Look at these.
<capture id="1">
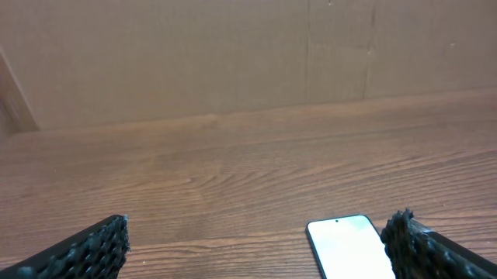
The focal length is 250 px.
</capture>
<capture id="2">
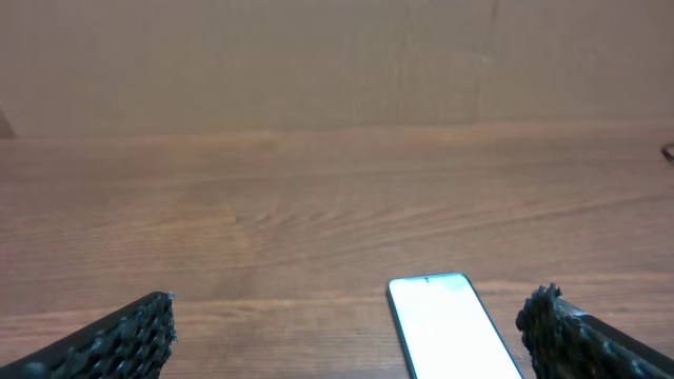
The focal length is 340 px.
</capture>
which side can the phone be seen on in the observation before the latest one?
right
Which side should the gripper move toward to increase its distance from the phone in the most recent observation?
left
